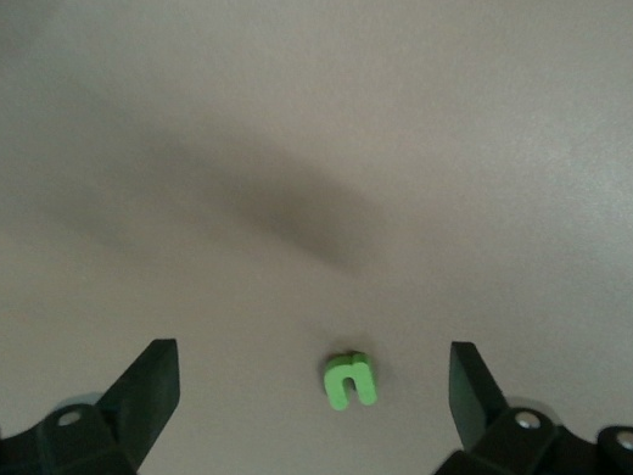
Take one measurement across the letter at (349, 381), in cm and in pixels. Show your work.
True span ≈ 2.4 cm
Endpoints: (324, 386), (373, 377)
Apparent span = √((373 - 324)² + (386 - 377)²) = 50 px
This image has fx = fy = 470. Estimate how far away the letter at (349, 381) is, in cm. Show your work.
Depth = focal length · true span / apparent span = 470 · 2.4 / 50 = 22.6 cm
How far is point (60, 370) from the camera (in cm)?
23.9
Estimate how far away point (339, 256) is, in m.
0.219
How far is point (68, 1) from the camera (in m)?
0.198
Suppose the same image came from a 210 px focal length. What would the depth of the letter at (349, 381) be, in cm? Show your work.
Depth = focal length · true span / apparent span = 210 · 2.4 / 50 = 10.1 cm
